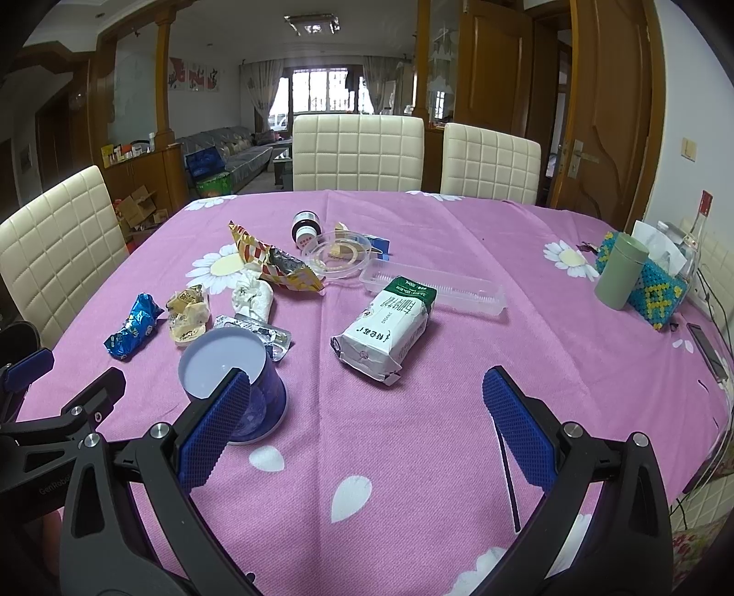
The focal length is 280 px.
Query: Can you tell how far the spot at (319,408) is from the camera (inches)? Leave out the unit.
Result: 8.4
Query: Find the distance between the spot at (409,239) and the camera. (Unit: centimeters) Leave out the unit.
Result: 46.1
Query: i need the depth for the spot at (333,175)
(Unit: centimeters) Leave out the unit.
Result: 80.6
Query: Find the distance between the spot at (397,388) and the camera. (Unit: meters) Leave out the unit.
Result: 0.233
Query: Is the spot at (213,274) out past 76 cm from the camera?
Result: no
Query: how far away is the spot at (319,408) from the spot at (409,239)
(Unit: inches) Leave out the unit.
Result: 12.9
